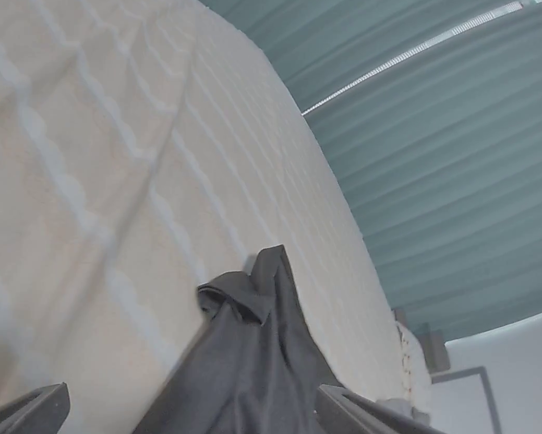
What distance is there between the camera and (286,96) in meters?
1.043

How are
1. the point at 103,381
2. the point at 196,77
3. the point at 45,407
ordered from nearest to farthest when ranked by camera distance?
the point at 45,407, the point at 103,381, the point at 196,77

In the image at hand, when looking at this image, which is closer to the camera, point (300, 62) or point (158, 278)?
point (158, 278)

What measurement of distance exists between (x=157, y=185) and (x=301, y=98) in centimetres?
143.7

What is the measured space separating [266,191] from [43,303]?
339 mm

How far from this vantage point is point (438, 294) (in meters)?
1.617

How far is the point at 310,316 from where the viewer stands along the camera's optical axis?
14.84 inches

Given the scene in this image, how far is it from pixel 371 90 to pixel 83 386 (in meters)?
1.606

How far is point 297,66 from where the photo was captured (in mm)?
1430

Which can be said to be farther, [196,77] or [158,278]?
[196,77]

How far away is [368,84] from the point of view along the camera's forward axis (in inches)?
54.10

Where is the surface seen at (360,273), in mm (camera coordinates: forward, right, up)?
(887, 298, -176)

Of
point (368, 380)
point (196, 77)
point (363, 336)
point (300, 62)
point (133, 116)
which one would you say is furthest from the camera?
point (300, 62)

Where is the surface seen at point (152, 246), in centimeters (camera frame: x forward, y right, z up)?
(17.9, -8.3, -2.0)

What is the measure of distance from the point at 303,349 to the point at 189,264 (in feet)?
0.622

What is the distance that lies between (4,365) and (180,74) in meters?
0.366

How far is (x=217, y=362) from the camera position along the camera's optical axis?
177mm

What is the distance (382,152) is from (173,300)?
1505 millimetres

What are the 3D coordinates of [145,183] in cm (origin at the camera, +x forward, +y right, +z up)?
(19.3, -9.4, 2.8)

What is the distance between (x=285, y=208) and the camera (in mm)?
455

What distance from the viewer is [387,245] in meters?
1.598

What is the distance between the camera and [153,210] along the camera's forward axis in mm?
194

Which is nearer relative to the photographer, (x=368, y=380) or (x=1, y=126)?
(x=1, y=126)
